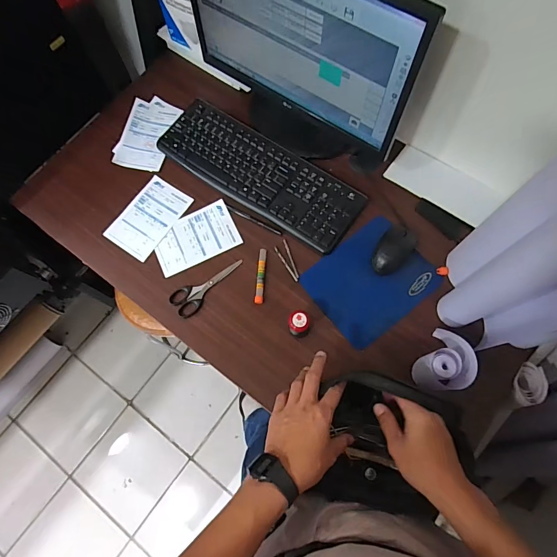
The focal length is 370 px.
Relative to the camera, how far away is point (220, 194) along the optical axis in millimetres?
760

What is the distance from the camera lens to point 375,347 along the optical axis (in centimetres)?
65.6

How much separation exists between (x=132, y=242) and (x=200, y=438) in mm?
866

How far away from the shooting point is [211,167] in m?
0.774

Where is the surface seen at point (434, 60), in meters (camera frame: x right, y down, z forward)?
(0.250, -0.349, 0.600)

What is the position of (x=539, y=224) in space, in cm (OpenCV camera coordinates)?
(31.0, -6.5, 44.5)

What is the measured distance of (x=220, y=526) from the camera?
0.375 meters

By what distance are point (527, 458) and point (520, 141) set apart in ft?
2.453

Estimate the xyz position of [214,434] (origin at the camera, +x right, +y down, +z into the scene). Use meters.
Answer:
(-0.229, 0.555, 1.327)

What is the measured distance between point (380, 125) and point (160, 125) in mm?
487

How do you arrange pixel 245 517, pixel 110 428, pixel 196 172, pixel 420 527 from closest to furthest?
pixel 245 517 < pixel 420 527 < pixel 196 172 < pixel 110 428

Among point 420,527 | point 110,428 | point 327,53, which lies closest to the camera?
point 420,527

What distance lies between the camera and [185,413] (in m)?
1.356

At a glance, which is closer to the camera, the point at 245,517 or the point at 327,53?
the point at 245,517

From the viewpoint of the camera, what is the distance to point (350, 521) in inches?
17.23

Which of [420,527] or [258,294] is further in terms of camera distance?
[258,294]

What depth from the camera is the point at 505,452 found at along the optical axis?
95.8cm

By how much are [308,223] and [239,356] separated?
0.927 ft

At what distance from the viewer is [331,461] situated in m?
0.456

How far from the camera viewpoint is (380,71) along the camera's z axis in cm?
54.9

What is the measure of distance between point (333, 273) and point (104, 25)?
0.965m

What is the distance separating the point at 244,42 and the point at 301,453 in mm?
683

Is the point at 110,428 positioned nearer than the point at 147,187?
No
